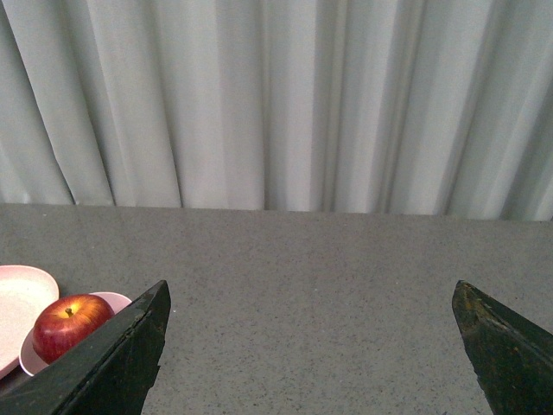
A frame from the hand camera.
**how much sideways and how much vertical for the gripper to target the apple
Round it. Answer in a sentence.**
Lining up the fingers on the apple means moving them 22 cm to the left and 20 cm down.

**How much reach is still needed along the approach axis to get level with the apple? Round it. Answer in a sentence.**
Along where the gripper points, the separation between its tips and the apple is 17 cm.

